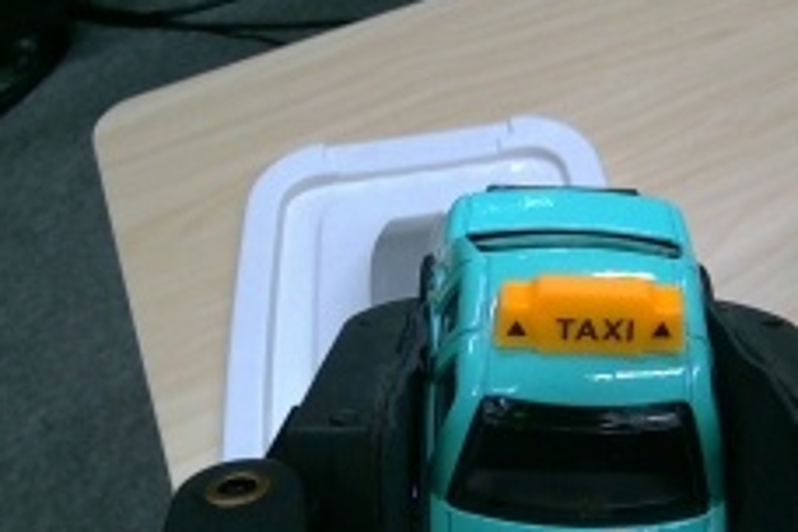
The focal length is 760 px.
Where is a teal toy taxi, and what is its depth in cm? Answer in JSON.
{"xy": [572, 432], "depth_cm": 8.7}
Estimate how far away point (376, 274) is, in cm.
28.4
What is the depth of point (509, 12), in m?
0.439
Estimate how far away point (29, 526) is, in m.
0.934
